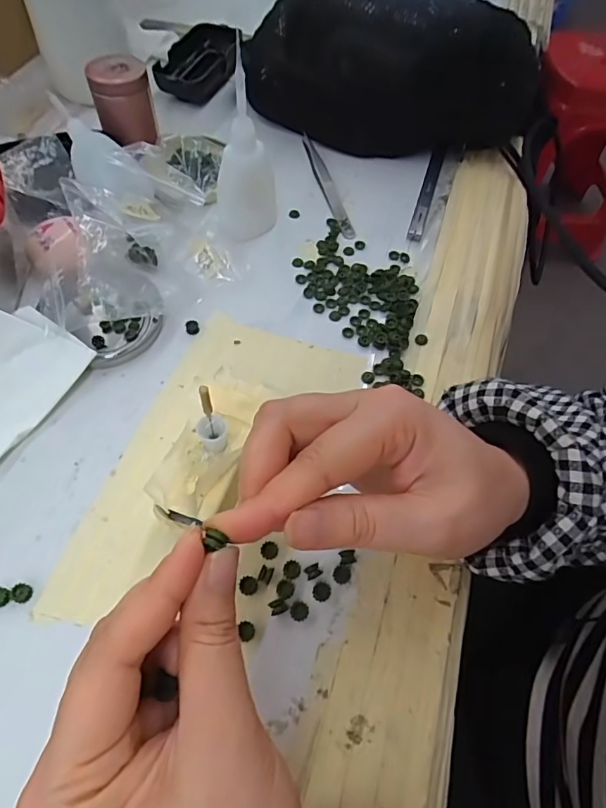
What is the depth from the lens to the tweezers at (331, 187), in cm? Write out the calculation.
Edges: (304, 135), (351, 239)
Physical size across the view: about 9.4 cm
Apparent size = sqrt((351 - 304)^2 + (239 - 135)^2) = 114 px
Focal length: about 490 px
Depth = focal length * physical size / apparent size = 490 * 9.4 / 114 = 40.4 cm
